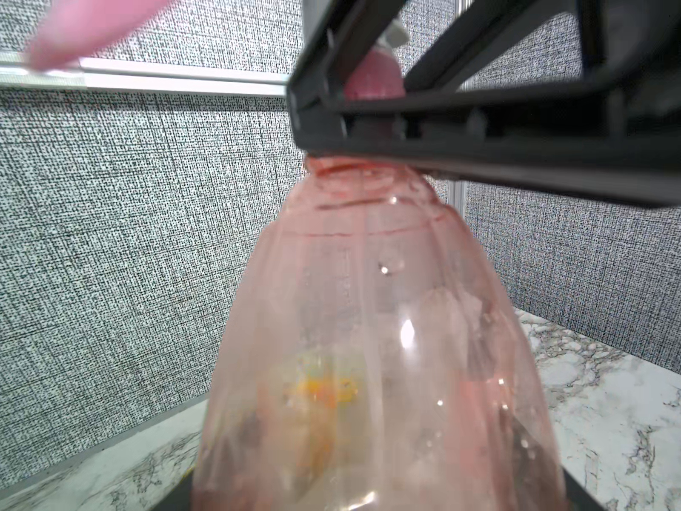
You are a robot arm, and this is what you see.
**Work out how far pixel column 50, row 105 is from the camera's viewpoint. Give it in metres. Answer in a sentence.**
In camera coordinates, pixel column 50, row 105 has a depth of 0.376 m.

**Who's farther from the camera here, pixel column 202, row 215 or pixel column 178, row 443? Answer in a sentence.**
For pixel column 202, row 215 versus pixel column 178, row 443, the deeper object is pixel column 202, row 215.

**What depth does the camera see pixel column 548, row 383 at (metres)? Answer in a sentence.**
The camera sees pixel column 548, row 383 at a depth of 0.435 m.

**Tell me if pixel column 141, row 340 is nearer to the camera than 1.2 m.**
Yes

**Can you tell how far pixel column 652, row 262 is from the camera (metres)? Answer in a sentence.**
From the lens, pixel column 652, row 262 is about 0.455 m away.

